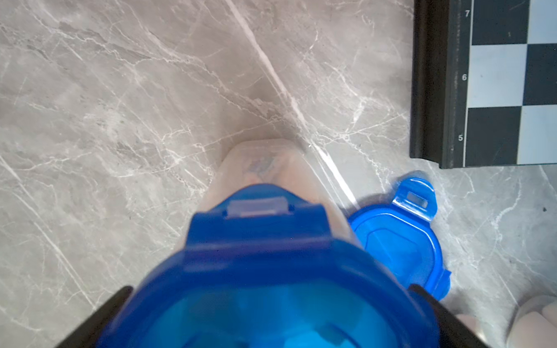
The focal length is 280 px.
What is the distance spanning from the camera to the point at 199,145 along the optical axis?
0.21 metres

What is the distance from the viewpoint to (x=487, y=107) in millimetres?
175

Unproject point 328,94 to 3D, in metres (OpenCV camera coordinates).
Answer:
(0.037, -0.056, 0.203)

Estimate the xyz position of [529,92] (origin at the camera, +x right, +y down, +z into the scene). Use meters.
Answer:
(0.158, -0.049, 0.174)

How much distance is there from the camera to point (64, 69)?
0.19m

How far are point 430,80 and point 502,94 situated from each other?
41 millimetres

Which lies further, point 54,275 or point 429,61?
point 54,275

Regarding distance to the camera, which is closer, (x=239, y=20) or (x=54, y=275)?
(x=239, y=20)

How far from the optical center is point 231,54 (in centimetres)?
19.2

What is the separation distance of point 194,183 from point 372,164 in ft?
0.45

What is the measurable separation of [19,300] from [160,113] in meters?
0.18

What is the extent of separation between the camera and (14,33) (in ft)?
0.59

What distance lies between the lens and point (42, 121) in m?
0.19

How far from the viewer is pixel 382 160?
217 millimetres

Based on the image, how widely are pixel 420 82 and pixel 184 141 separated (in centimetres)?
17.8

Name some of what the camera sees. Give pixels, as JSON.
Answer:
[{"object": "lidded clear cup", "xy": [266, 306]}]

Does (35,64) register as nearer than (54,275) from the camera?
Yes

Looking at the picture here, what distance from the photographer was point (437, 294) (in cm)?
24.0
